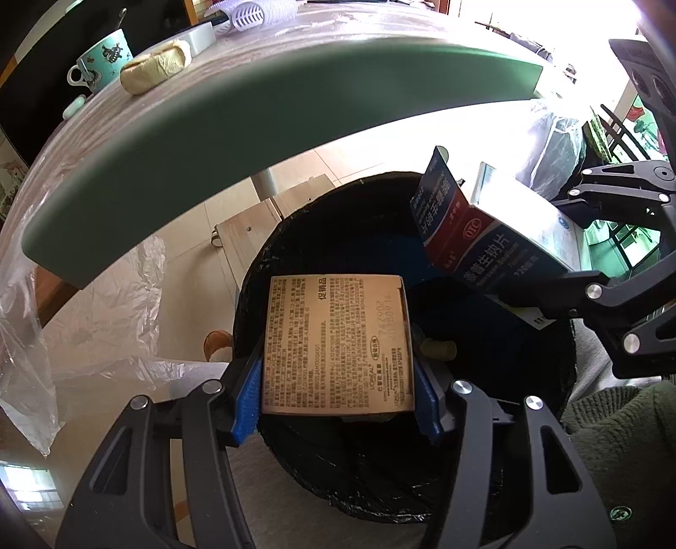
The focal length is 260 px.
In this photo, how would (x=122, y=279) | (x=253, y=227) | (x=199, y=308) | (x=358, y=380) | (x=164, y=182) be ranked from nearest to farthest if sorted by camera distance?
(x=164, y=182) → (x=358, y=380) → (x=122, y=279) → (x=253, y=227) → (x=199, y=308)

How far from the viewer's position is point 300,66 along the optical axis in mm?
54

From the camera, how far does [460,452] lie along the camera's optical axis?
47 millimetres

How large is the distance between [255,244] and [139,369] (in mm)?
290

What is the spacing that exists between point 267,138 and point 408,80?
0.06 m

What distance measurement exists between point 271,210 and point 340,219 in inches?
12.44

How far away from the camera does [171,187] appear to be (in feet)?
0.20

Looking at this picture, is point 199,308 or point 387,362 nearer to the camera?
point 387,362

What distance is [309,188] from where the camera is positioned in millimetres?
477

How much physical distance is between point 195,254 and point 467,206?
1.01m

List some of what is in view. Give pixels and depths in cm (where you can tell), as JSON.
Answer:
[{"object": "shoe", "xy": [217, 342], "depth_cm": 64.3}, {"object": "teal cup", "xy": [105, 58]}, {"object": "brown cardboard box", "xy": [338, 342], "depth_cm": 8.9}, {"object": "medicine box", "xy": [485, 236], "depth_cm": 9.2}, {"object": "open black-lined trash bin", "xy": [295, 455], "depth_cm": 11.9}]

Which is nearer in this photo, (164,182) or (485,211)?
(164,182)

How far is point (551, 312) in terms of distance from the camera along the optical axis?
0.08 meters

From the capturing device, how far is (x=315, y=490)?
0.320ft

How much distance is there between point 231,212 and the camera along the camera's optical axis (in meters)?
0.97

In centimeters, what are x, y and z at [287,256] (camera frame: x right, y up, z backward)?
(-3.1, 1.3, -16.8)

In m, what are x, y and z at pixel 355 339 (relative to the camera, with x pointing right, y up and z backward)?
(0.007, -0.023, -0.090)

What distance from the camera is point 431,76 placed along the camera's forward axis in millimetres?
74
